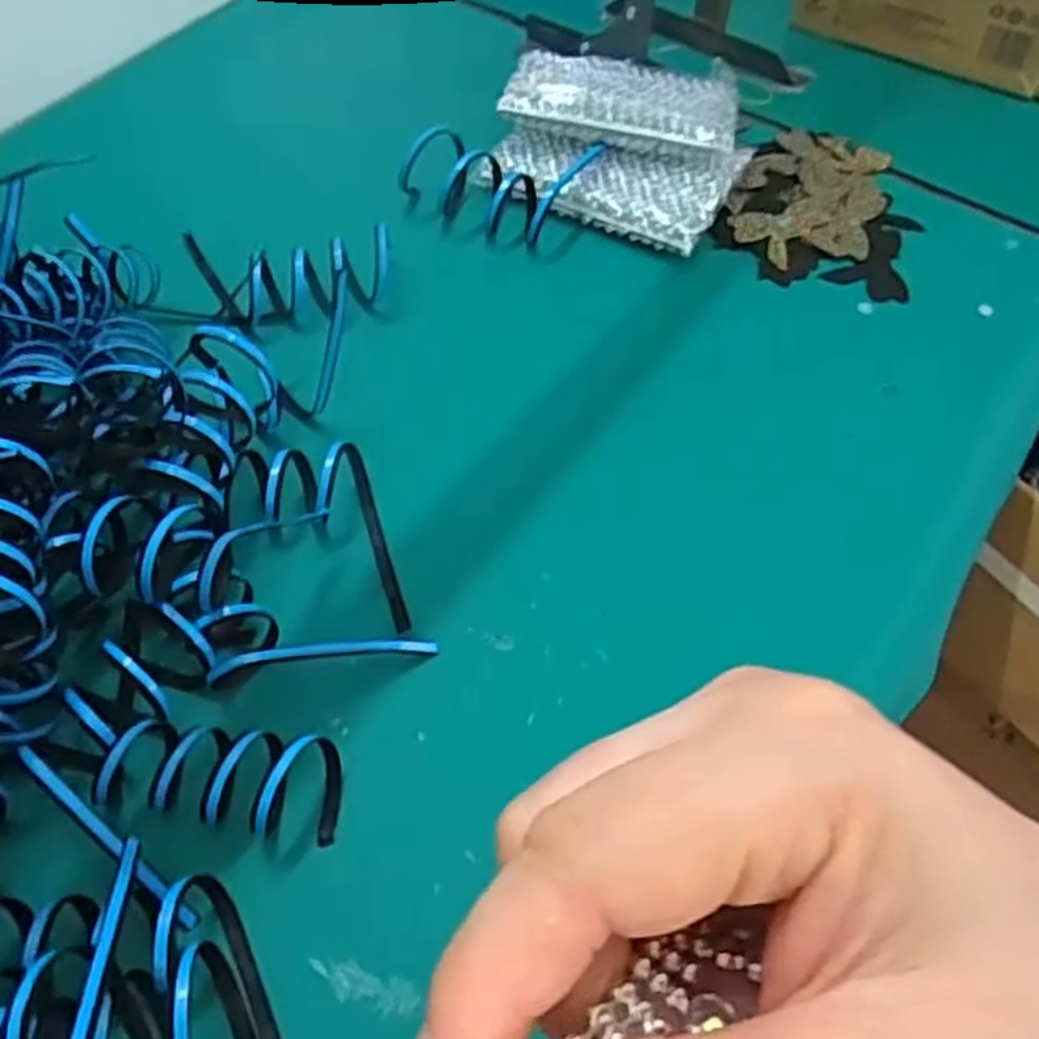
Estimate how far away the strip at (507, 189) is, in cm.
81.9
